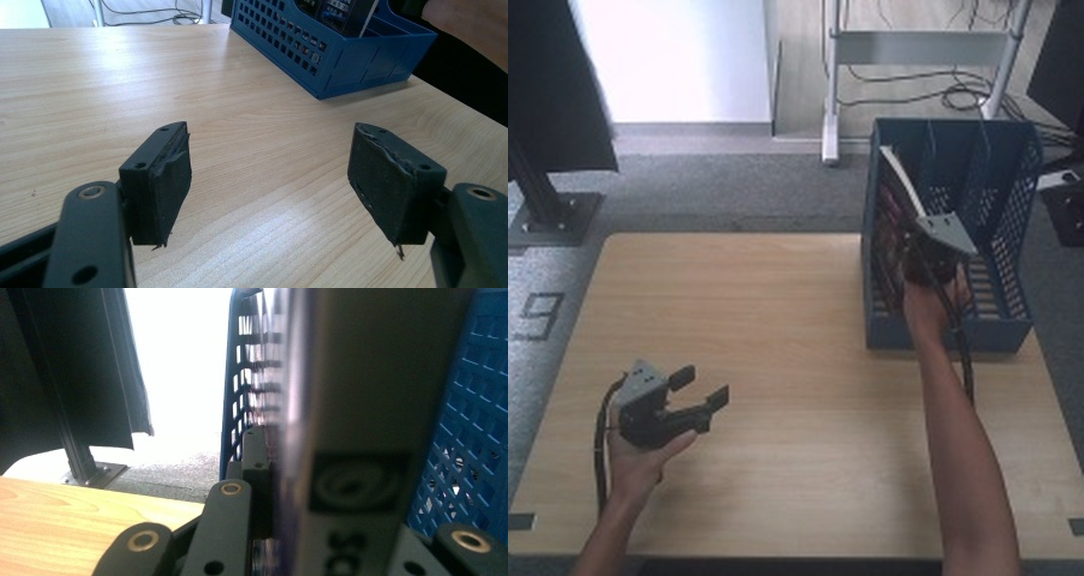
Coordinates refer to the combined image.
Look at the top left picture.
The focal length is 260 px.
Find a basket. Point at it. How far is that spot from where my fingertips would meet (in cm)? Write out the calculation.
Where the fingertips would meet: at (277, 159), depth ≈ 11.2 cm
Basket: at (334, 57), depth ≈ 32.6 cm
Ahead = object depth - fingertip depth = 32.6 - 11.2 = 21.4 cm
Right of the fingertips ≈ 9.3 cm
Down from the fingertips ≈ -11.6 cm
Distance = sqrt(ahead^2 + right^2 + down^2) = sqrt(21.4^2 + 9.3^2 + (-11.6)^2) = 26.1 cm
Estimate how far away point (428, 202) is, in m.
0.074
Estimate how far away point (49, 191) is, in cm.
18.9
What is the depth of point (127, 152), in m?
0.229
